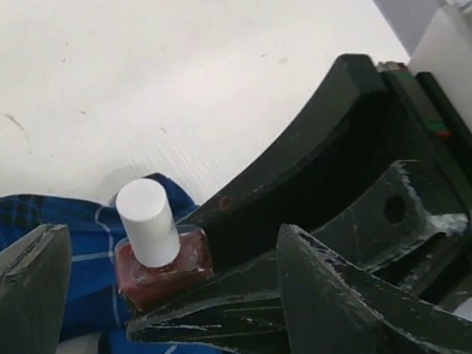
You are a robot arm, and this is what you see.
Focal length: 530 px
Input: If the bottle at pixel (161, 257) gets towed away from the middle of the image, which side goes first, left or right?
(a) left
(b) right
Output: a
Input: If the bottle at pixel (161, 257) gets towed away from the middle of the image, which side goes last, right or left?
(a) left
(b) right
Output: b
